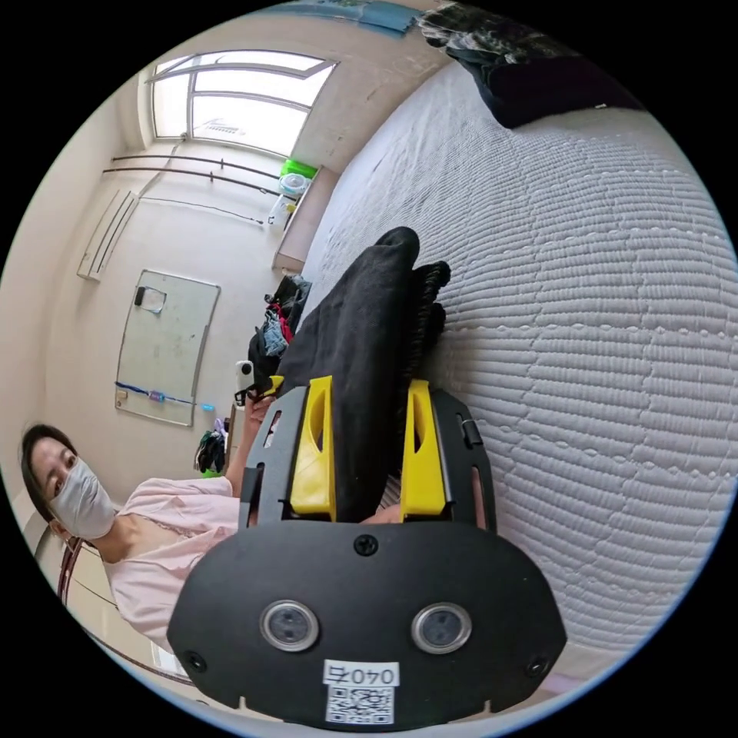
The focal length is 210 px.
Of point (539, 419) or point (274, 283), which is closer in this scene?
point (539, 419)

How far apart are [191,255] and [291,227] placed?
110.2cm

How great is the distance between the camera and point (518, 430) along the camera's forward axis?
0.414 ft

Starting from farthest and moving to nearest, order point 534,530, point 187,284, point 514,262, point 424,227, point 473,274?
point 187,284
point 424,227
point 473,274
point 514,262
point 534,530

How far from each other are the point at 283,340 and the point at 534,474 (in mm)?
1057

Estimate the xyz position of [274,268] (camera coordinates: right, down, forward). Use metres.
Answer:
(-0.993, -1.125, 1.965)

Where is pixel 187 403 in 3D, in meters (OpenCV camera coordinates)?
(-1.761, 0.263, 1.643)

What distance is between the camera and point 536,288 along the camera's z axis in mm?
130

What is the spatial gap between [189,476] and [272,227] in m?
2.81

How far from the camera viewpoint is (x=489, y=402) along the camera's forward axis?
15.1 centimetres

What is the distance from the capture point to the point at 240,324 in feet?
6.10

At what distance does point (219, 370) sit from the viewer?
1.79 metres

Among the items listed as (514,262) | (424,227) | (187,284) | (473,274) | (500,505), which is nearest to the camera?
(500,505)

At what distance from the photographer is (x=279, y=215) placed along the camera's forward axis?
1.78 m

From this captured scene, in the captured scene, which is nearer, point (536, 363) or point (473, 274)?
point (536, 363)

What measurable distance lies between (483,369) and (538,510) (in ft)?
0.38

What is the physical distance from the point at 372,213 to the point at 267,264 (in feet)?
6.14

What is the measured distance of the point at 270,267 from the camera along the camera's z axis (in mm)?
1948

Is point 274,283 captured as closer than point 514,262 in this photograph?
No

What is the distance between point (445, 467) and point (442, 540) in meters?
0.03

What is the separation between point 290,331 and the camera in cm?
105.3

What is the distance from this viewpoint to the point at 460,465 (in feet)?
0.23

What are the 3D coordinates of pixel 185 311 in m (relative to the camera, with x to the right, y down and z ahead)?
(-1.792, -0.629, 1.591)
